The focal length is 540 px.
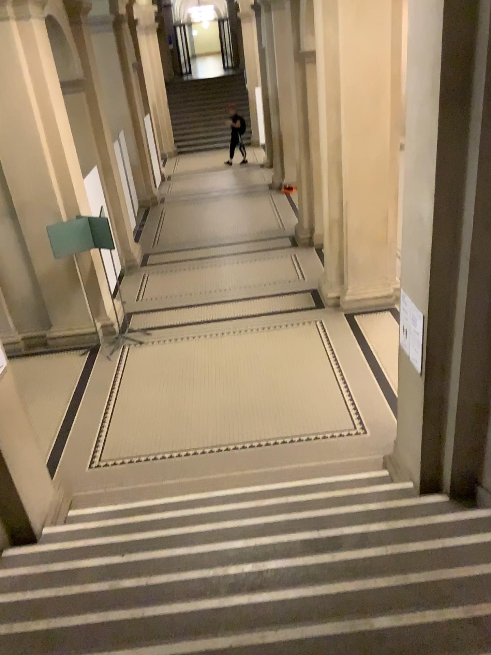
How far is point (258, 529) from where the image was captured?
3.75m

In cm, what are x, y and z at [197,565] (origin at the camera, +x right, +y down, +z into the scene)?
(-29, 149, 331)

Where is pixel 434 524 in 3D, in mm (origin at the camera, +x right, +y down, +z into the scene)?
(1227, 1315, 3504)

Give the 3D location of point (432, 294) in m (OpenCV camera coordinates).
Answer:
(1.18, -0.16, 3.42)

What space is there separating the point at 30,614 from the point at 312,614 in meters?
1.52

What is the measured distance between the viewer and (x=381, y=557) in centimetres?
310

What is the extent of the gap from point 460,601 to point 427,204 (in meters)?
2.14

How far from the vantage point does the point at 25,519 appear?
3.98 metres

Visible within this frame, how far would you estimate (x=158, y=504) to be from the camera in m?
4.52

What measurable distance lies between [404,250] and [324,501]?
1.99 m

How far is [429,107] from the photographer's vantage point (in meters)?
2.97

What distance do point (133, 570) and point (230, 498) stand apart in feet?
4.09

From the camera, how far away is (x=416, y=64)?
2.94 meters

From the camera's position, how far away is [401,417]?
4062mm

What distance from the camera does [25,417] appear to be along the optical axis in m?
4.19

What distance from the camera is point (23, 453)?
3.95 meters
